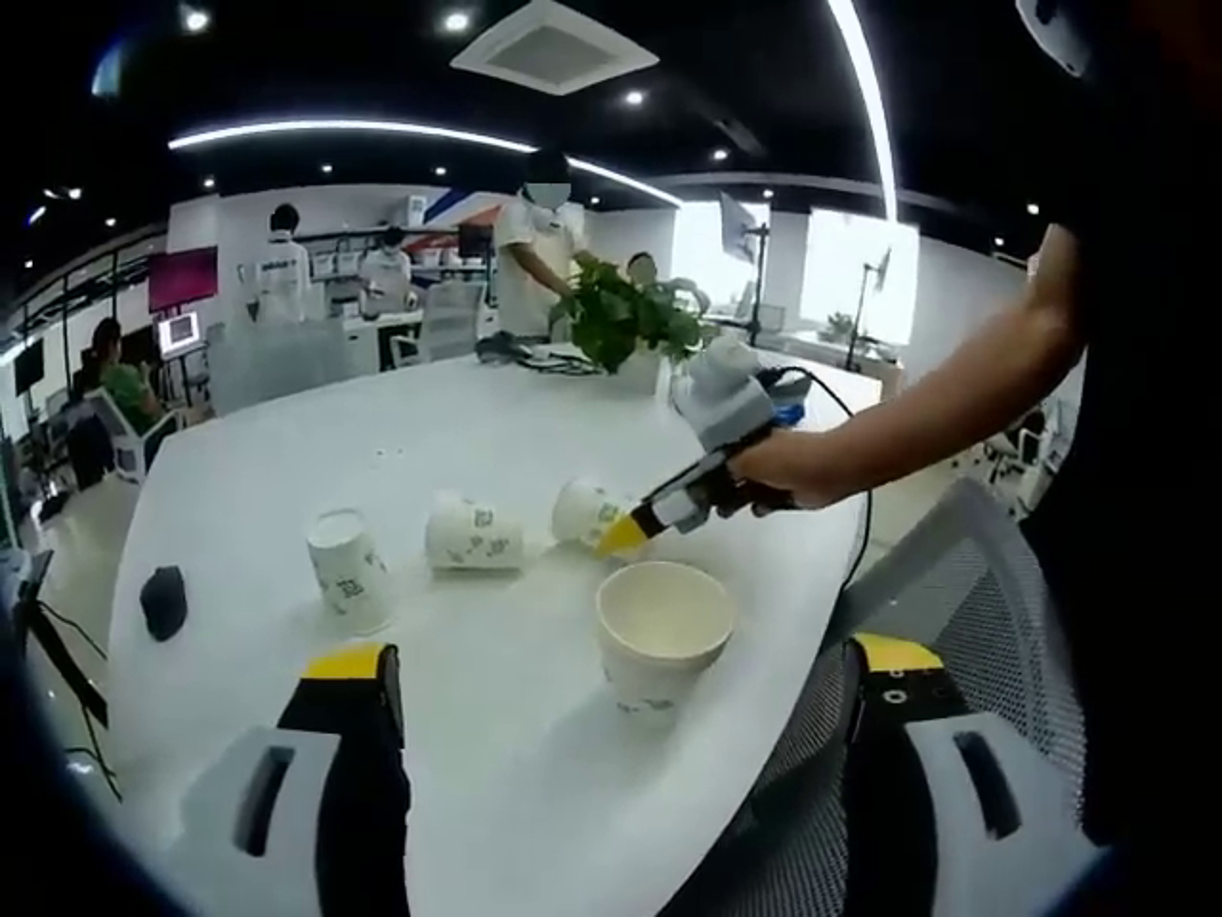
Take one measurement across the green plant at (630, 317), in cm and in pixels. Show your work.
Actual size ≈ 22.1 cm
Endpoints: (598, 366), (653, 285)
Apparent size = √((653 - 598)² + (366 - 285)²) = 98 px
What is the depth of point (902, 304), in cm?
414.7
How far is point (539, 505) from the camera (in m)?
0.466
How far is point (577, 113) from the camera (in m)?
3.236
